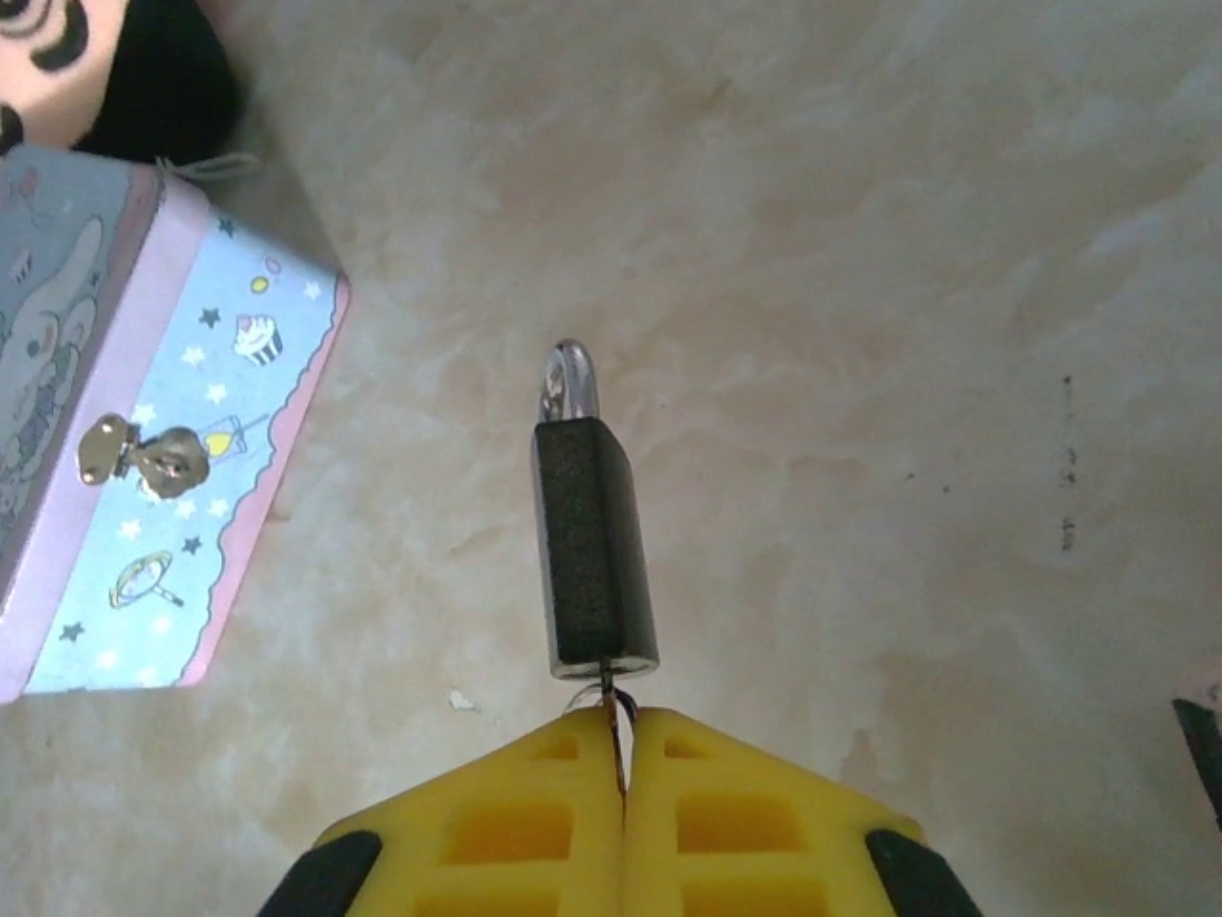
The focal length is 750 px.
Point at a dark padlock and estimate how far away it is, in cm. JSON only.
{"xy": [596, 583], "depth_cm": 8.8}
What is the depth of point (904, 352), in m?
0.177
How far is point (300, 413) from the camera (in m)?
0.281
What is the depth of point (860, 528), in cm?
17.4
